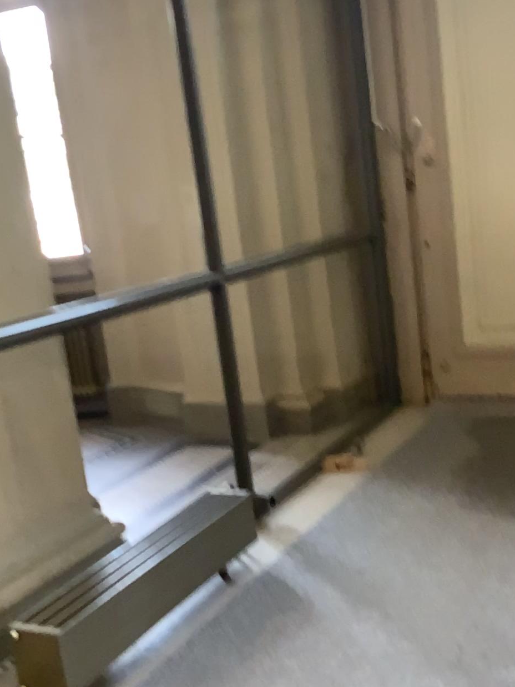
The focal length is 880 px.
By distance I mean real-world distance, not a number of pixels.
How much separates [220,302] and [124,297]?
66cm

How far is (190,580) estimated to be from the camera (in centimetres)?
311

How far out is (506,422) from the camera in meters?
5.00

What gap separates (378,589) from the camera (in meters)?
3.16

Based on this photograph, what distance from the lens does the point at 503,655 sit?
263 centimetres

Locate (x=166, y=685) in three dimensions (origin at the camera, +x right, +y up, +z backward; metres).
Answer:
(-0.28, -1.05, -2.67)

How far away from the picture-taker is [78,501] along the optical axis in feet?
11.7

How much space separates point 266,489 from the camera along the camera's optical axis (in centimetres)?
434

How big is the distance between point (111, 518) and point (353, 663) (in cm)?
182

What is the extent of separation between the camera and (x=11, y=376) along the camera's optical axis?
3.27m

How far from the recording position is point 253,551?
12.0 feet

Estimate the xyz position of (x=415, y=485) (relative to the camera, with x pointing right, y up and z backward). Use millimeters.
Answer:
(745, -669, -4180)

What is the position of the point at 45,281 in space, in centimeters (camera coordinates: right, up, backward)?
(-84, 25, -348)

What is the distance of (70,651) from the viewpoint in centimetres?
261
